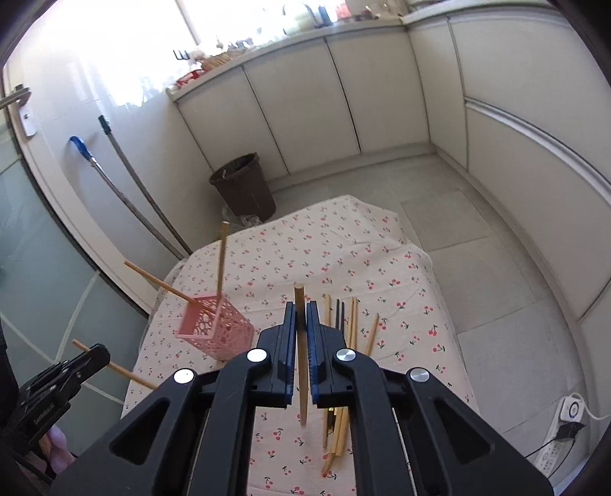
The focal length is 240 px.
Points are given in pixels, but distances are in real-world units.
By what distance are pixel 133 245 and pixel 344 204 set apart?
2.205 ft

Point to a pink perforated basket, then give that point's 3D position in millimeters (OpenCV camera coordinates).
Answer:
(216,330), at (-114, 106, 289)

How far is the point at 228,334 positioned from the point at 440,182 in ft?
3.421

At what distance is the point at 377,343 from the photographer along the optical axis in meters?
0.299

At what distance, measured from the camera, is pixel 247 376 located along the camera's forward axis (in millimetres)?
62

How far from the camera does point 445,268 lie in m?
0.621

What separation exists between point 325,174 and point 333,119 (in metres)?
0.320

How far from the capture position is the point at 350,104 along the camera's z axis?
0.955 metres

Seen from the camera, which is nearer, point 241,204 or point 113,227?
point 113,227

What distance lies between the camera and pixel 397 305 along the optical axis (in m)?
0.328

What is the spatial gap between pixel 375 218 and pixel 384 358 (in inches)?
13.02

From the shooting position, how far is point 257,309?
42.0cm

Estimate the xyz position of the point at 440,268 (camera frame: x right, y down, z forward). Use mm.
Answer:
(424, 50, 627)

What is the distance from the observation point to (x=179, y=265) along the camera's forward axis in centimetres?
66.2

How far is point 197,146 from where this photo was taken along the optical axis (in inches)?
43.49

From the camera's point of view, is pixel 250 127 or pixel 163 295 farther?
pixel 250 127

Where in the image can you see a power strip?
[549, 454]

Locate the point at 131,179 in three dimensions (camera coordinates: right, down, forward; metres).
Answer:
(-0.615, -0.264, 0.658)

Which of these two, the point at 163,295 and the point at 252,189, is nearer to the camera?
the point at 163,295
